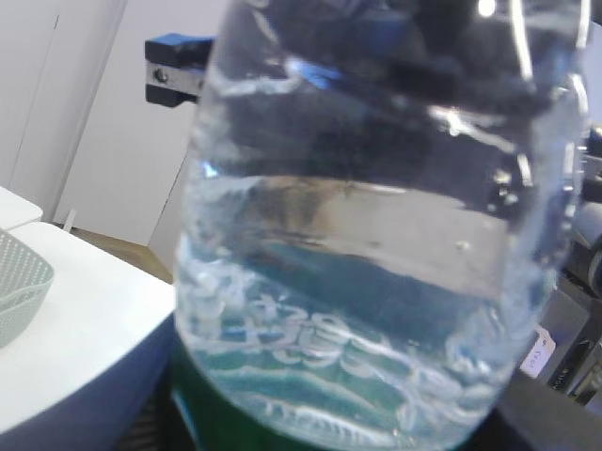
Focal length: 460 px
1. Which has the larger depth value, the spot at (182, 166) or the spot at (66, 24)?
spot at (182, 166)
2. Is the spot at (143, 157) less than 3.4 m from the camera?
Yes.
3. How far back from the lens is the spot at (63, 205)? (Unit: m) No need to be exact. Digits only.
1.9
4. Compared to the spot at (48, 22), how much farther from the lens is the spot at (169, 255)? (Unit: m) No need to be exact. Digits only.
0.6
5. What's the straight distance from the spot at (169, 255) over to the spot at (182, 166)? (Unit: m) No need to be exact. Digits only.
0.4
